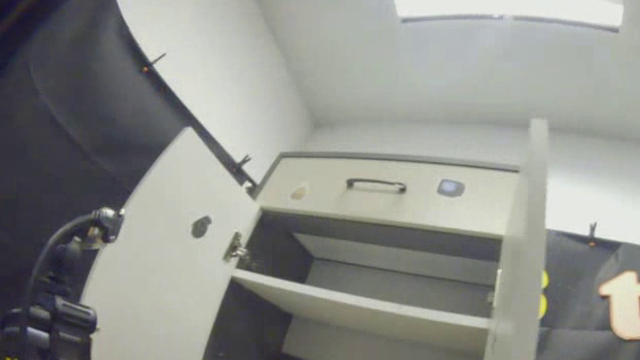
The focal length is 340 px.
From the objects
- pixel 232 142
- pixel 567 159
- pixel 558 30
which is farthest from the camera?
pixel 232 142

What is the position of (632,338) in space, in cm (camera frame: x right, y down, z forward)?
(81.0, 45.1, 47.5)

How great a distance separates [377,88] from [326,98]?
44.7 centimetres

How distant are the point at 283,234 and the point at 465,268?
0.40m

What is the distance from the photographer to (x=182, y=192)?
1.672 feet

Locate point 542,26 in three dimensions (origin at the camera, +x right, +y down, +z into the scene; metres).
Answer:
(1.021, -1.051, 1.324)

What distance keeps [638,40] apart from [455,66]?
1.12 m

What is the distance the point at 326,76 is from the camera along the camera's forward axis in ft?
7.72

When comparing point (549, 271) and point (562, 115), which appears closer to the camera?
point (549, 271)

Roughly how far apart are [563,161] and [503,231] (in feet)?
5.27

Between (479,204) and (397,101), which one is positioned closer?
(479,204)

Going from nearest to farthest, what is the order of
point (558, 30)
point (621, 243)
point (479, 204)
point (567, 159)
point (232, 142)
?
1. point (479, 204)
2. point (621, 243)
3. point (558, 30)
4. point (567, 159)
5. point (232, 142)

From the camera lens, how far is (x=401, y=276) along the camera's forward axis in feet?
2.31

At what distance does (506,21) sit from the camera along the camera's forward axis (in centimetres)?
141.9

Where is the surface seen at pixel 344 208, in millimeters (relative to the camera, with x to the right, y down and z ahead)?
(44, 57, 576)

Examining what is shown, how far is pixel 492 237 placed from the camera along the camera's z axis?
42.2 cm

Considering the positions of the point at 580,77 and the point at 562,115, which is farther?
the point at 562,115

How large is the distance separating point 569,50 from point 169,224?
6.462 feet

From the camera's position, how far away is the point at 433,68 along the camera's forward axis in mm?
1920

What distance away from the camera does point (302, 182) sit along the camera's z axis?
2.241 feet

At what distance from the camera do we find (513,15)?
1.37m

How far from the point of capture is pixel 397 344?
0.60 m

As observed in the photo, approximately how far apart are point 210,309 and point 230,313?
0.06m
